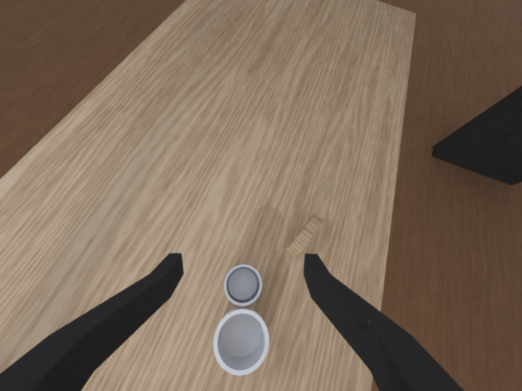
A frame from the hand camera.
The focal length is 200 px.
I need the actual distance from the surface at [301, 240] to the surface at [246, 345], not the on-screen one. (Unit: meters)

0.153 meters

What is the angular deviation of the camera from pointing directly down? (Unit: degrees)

23 deg

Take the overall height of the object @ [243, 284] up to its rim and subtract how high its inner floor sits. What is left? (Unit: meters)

0.039 meters

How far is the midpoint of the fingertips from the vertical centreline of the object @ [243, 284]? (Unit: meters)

0.016 meters

